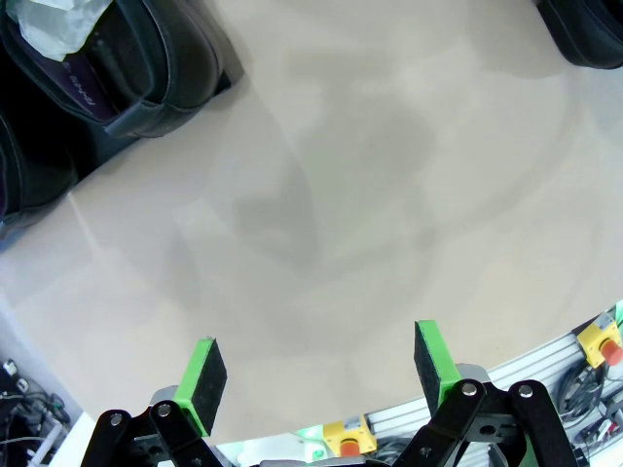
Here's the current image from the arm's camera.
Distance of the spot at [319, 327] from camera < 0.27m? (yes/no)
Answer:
no
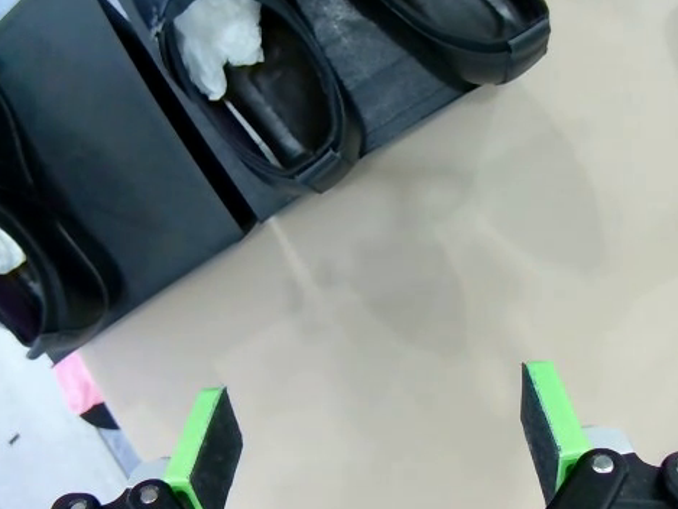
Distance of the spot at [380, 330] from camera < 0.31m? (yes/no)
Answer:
no
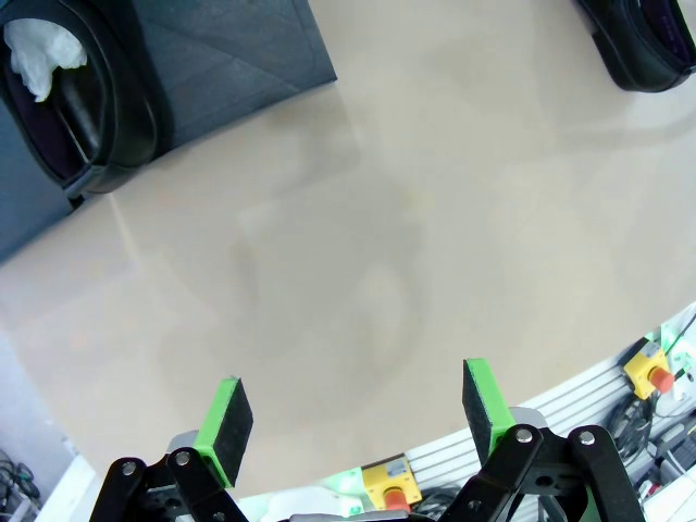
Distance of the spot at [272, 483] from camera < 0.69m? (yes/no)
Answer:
yes
